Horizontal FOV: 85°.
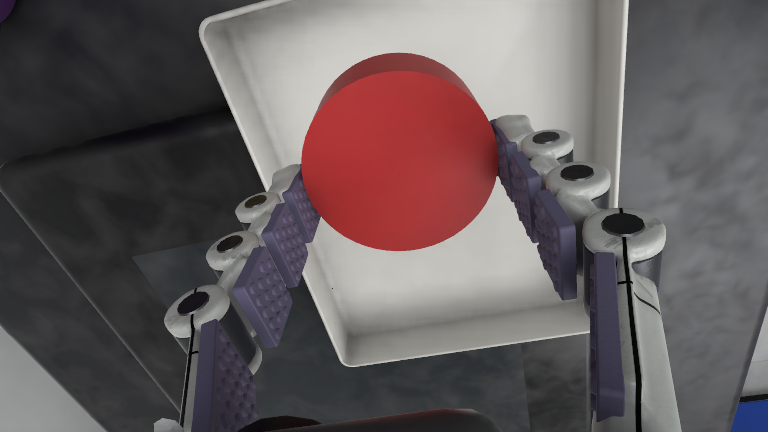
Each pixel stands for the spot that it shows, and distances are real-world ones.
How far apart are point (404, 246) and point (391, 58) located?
0.232ft

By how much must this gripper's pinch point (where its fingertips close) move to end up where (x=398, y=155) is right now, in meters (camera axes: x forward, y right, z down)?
(-0.002, -0.001, -0.011)

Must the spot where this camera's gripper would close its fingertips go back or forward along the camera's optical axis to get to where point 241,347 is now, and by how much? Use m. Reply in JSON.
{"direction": "back", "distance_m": 0.045}

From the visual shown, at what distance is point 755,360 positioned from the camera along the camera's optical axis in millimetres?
1767

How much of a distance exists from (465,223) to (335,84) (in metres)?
0.07

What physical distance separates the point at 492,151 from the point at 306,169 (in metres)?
0.07

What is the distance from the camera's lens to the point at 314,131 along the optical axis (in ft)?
0.47

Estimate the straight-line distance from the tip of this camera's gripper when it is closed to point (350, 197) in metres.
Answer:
0.02

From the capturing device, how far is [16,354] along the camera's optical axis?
0.95m

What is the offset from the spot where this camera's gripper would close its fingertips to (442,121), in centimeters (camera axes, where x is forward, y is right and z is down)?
(-0.9, 1.3, -2.1)

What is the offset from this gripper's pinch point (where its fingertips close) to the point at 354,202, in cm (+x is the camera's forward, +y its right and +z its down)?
(0.7, -1.7, 0.5)

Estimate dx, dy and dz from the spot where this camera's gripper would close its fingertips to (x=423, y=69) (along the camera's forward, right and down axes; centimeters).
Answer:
(-1.2, 0.7, -3.8)

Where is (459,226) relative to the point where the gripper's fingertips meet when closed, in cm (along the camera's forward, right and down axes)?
(1.3, 2.3, 1.4)

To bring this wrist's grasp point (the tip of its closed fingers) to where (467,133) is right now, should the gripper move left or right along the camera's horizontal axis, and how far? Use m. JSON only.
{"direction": "right", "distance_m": 0.022}

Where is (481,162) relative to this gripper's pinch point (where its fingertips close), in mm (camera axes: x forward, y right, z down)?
(-1, 28, -9)

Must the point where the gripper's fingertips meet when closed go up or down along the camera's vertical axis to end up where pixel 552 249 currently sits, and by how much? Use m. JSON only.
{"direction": "down", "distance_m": 0.018}

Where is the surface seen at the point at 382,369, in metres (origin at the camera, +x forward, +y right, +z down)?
(0.420, -0.002, 0.153)

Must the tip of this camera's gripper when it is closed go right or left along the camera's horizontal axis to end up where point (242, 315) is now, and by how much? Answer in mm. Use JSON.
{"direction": "left", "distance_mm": 44}

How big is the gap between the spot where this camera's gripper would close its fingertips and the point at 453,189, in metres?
0.02

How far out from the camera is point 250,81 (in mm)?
270
